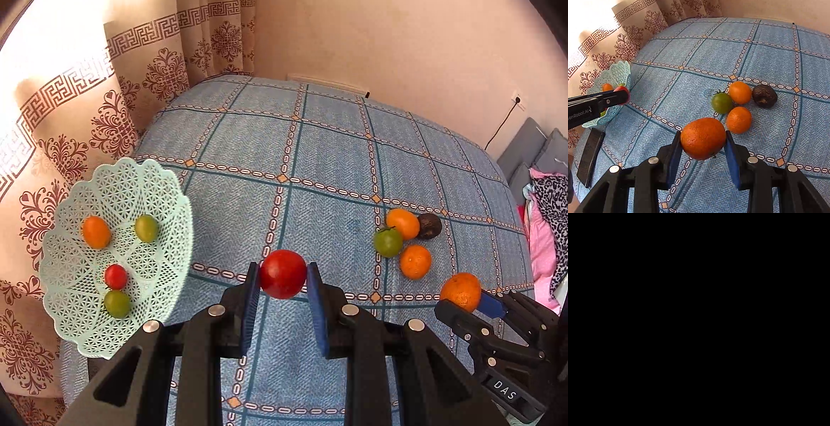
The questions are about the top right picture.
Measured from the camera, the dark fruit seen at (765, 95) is 18 centimetres away.
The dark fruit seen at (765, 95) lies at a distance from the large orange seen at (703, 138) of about 13 centimetres.
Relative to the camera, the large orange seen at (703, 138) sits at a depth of 10 centimetres.
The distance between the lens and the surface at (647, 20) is 47 centimetres.
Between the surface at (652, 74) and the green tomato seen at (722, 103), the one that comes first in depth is the green tomato seen at (722, 103).
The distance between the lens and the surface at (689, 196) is 17 centimetres.
